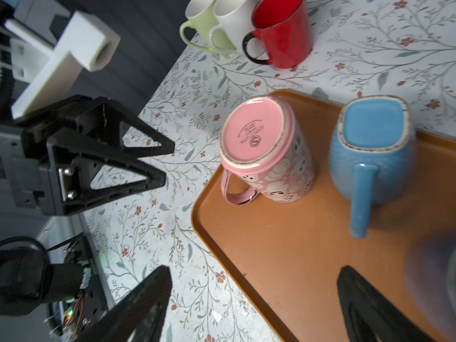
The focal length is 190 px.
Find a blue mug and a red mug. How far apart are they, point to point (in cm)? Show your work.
Blue mug: at (372, 147), depth ≈ 14.8 cm
Red mug: at (292, 40), depth ≈ 31.0 cm
Offset across the image ≈ 17.9 cm
Depth offset = 31.0 - 14.8 = 16.2 cm
Distance = √(offset across the image² + depth offset²) = √(17.9² + 16.2²) = 24.1 cm
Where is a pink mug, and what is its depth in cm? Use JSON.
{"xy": [263, 150], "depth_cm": 17.7}
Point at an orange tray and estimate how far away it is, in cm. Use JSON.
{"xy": [282, 248], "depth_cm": 25.0}
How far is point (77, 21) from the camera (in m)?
0.13
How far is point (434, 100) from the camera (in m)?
0.24
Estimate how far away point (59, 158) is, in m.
0.14
